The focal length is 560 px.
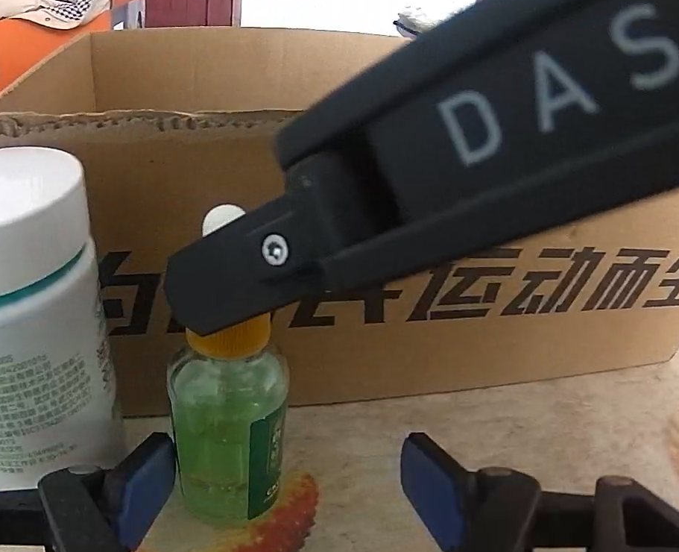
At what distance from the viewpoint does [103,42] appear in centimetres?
29.9

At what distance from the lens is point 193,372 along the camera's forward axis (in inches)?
5.06

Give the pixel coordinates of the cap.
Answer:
[235, 339]

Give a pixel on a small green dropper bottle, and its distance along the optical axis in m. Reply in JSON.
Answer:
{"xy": [229, 424], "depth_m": 0.130}

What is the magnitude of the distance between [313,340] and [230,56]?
0.222m

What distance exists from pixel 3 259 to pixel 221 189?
0.220ft

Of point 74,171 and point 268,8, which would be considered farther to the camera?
point 268,8

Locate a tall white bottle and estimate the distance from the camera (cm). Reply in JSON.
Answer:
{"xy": [2, 312], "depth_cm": 9.8}

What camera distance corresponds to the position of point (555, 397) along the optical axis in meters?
0.228

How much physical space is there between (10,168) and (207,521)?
0.114m

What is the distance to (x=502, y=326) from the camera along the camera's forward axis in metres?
0.208

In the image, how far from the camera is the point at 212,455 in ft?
0.445

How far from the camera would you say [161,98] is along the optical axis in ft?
1.078

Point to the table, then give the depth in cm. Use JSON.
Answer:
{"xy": [621, 462], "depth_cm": 19.8}

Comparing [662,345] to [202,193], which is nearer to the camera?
[202,193]

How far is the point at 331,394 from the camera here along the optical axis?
206 mm

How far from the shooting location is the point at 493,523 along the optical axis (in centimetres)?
7.9

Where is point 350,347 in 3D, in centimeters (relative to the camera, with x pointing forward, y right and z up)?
(19.4, 0.4, -2.5)

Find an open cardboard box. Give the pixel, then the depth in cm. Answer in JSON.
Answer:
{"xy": [434, 348], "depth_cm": 20.5}

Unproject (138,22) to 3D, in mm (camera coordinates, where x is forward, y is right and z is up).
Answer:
(1368, -542, 719)

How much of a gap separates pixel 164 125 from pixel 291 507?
12.1cm

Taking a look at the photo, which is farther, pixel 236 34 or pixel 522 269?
pixel 236 34
